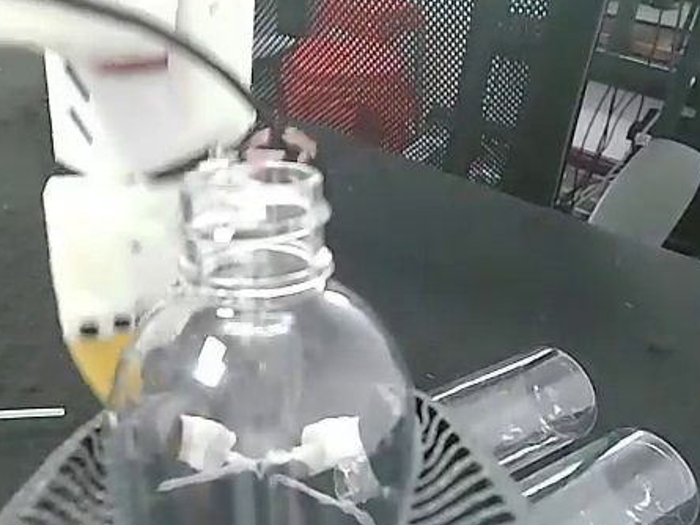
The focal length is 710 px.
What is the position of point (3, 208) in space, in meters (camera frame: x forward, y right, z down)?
(0.402, -0.200, -0.031)

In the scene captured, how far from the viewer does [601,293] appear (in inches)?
14.94

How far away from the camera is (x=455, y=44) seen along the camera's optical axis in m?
0.494

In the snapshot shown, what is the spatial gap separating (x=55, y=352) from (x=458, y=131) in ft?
1.087

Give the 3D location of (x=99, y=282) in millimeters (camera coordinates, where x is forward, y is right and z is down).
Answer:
(234, -84, 7)

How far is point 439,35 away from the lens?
19.54 inches

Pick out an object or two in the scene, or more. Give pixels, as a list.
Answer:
- open bottle (261, 426)

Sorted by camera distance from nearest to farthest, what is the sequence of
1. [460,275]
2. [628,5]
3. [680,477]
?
1. [680,477]
2. [460,275]
3. [628,5]

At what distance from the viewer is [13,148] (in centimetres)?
45.8

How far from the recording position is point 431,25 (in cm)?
49.6

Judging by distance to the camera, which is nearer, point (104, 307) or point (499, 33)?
point (104, 307)

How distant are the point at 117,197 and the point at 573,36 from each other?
328mm

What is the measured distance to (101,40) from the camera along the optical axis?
0.628ft

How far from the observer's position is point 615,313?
14.47 inches

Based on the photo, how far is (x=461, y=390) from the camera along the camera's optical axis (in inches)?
11.98

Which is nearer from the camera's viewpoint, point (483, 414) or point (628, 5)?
point (483, 414)

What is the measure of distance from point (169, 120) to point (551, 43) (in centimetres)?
31.3
